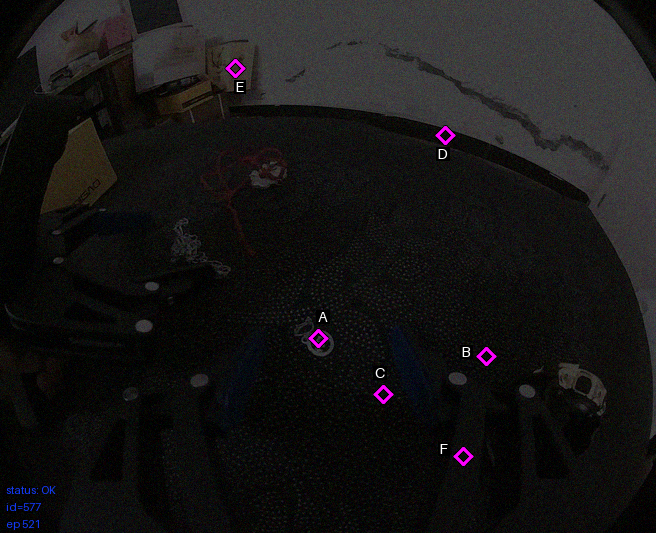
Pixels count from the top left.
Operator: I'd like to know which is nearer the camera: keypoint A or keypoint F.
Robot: keypoint F
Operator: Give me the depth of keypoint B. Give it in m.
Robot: approx. 0.112 metres
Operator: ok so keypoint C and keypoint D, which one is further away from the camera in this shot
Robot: keypoint D
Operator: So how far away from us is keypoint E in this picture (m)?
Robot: approx. 1.048 metres
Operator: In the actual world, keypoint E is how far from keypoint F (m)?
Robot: approx. 1.696 metres
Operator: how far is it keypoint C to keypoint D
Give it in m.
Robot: approx. 1.470 metres
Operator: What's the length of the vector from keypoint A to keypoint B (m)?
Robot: approx. 0.094 metres
